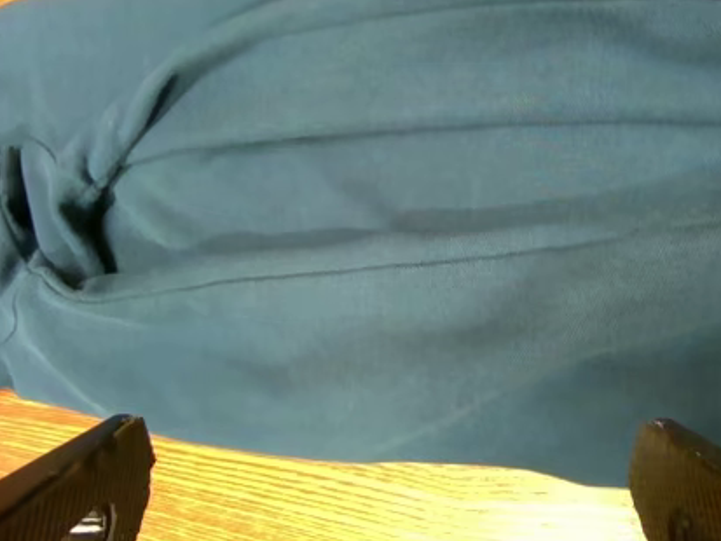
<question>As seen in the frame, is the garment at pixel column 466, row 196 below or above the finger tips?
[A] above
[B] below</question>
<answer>[A] above</answer>
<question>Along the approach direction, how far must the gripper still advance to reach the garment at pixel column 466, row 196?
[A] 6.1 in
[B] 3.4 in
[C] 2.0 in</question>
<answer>[A] 6.1 in</answer>
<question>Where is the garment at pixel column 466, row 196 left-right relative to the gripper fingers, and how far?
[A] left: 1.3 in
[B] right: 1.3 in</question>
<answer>[B] right: 1.3 in</answer>
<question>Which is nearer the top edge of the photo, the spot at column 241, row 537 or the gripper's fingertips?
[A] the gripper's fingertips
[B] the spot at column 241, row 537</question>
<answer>[A] the gripper's fingertips</answer>
